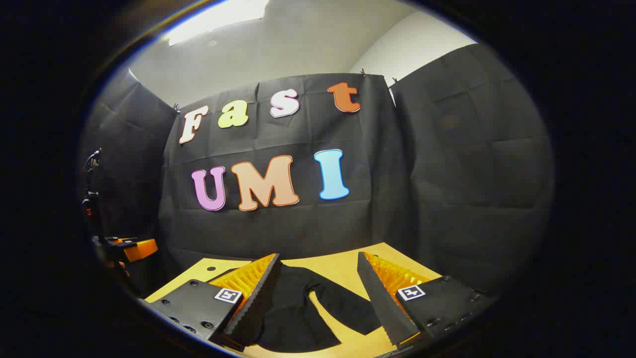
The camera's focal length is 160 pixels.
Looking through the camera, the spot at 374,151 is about 34 in away.
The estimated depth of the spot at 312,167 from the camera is 34 in.
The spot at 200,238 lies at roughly 34 in from the camera.
